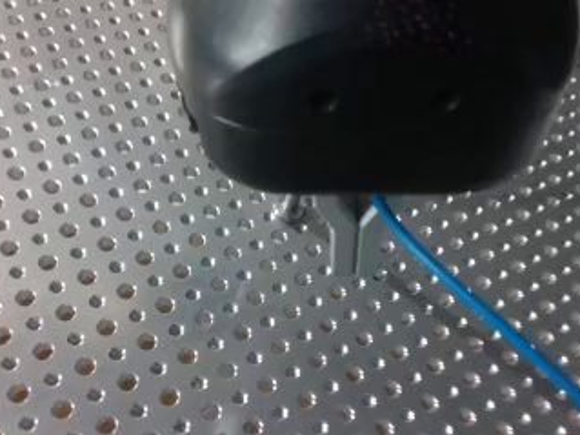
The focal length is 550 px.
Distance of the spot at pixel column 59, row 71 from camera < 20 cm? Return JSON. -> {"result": false}
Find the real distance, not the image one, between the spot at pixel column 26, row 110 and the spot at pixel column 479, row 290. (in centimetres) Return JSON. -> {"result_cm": 28.0}
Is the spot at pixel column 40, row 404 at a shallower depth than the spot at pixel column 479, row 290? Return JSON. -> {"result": true}
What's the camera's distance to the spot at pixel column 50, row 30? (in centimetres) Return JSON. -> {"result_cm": 35.7}
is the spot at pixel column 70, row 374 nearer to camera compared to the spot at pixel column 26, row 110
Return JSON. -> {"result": true}
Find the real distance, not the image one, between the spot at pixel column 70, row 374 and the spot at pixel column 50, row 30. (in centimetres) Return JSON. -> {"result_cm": 22.0}
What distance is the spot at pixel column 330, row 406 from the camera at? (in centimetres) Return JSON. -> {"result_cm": 26.5}
